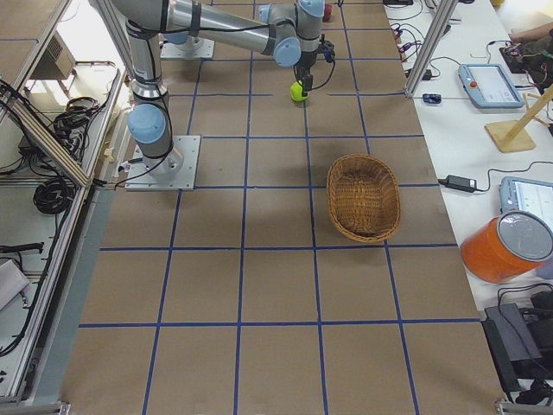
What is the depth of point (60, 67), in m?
2.212
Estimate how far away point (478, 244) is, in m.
1.016
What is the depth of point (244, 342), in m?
0.921
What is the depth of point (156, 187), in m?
1.177
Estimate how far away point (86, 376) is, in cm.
88.0
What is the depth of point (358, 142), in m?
1.283
